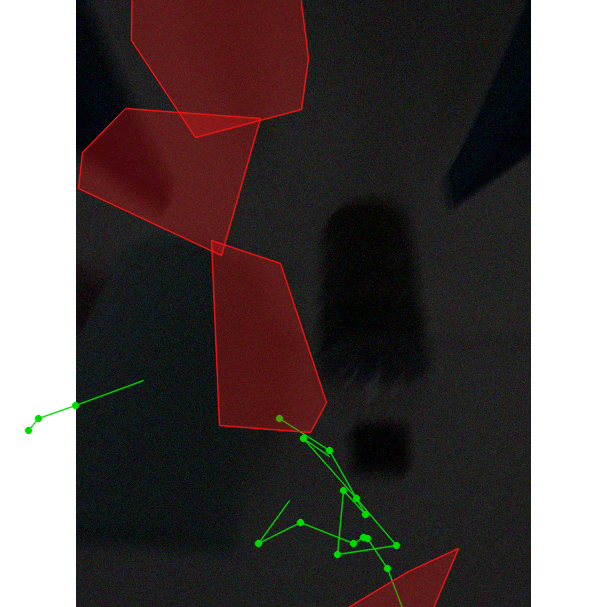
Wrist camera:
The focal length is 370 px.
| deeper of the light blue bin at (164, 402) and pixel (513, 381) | pixel (513, 381) |
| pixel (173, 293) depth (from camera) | 28.9 cm |
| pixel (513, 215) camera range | 27.8 cm |
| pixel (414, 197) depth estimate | 26.9 cm |
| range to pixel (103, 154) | 11.3 cm |
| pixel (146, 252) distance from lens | 31.2 cm |
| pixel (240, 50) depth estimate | 19.1 cm |
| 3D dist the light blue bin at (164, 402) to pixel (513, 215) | 28.4 cm |
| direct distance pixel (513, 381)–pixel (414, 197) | 25.4 cm |
